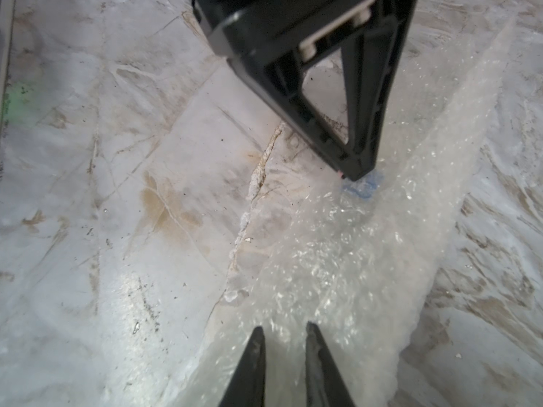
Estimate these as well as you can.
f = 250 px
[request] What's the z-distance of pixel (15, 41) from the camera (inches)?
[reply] I'd say 9.2 inches.
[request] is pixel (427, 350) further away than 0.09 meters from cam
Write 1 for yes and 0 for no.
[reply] 1
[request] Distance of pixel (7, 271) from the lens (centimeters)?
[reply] 16.1 centimeters from the camera.
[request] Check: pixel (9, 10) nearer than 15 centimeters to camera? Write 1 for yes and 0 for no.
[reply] 0
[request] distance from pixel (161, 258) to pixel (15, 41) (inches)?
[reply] approx 9.5 inches
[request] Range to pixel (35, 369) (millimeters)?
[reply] Its depth is about 143 millimeters.
